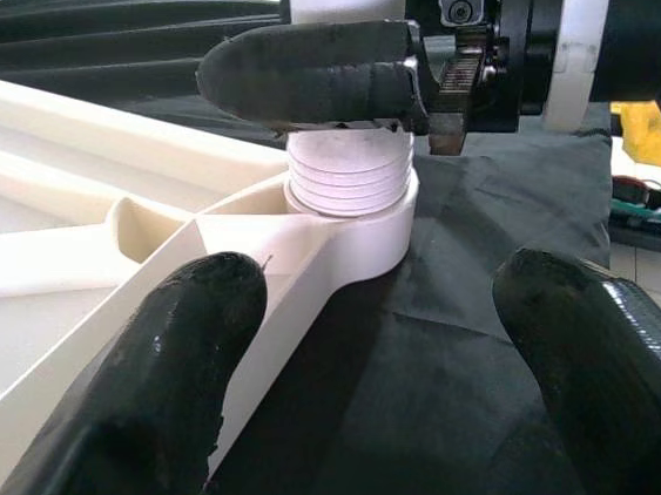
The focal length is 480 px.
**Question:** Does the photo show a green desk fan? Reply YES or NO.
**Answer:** NO

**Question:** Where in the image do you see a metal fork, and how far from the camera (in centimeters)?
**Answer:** I can't spot any metal fork.

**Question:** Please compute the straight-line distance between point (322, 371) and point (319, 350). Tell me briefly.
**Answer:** In the real scene, point (322, 371) and point (319, 350) are separated by 1.0 cm, point to point.

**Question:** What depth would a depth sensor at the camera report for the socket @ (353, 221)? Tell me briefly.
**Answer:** The distance between the lens and the socket @ (353, 221) is 18.6 cm.

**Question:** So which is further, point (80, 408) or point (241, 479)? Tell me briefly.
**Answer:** Checking point (80, 408) against point (241, 479), the farther from the camera turns out to be point (241, 479).

